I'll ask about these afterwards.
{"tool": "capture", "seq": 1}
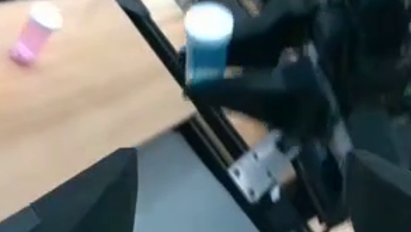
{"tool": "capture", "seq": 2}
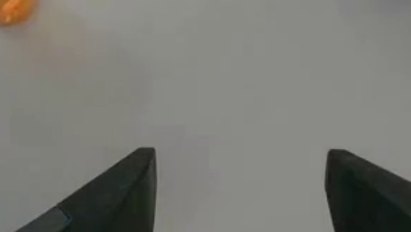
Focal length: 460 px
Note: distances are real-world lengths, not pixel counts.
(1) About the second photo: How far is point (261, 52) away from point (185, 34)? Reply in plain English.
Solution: Best guess: 0.056 m.
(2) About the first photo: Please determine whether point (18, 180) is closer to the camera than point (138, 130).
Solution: yes
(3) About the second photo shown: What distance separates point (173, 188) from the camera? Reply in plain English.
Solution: Approximately 0.302 m.
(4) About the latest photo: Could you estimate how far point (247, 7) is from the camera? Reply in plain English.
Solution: About 0.327 m from the camera.
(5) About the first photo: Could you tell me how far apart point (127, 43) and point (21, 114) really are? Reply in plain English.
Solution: Roughly 0.180 m.
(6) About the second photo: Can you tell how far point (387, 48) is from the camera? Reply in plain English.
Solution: About 0.343 m.
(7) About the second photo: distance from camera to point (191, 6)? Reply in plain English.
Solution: 0.319 m.
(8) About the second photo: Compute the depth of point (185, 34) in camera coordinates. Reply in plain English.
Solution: Somewhere near 0.316 m.
